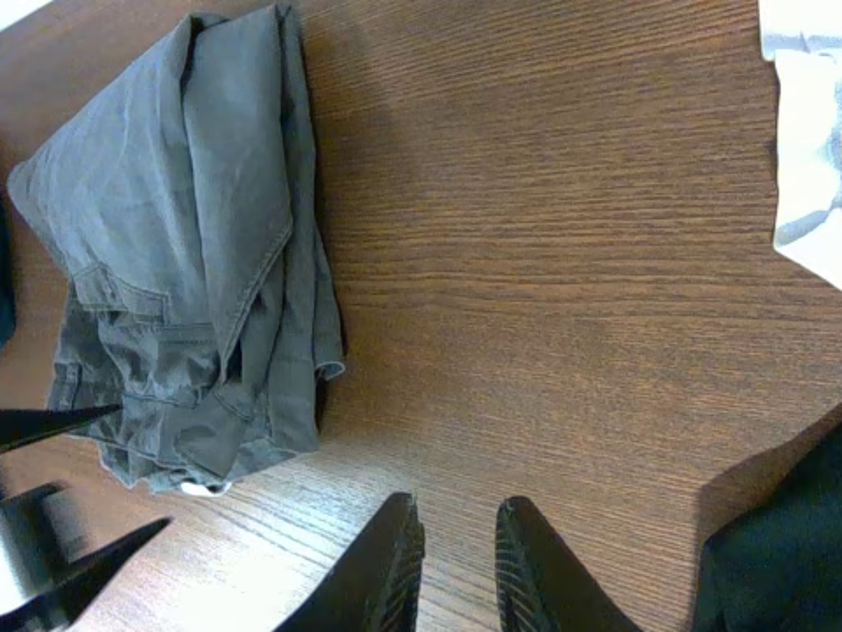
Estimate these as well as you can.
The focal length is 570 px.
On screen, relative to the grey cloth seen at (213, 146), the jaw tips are lower.
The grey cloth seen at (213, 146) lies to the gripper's left.
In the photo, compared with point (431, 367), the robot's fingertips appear lower.
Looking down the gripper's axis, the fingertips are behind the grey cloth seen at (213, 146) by 9.5 in.
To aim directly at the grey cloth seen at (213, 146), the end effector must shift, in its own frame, up.
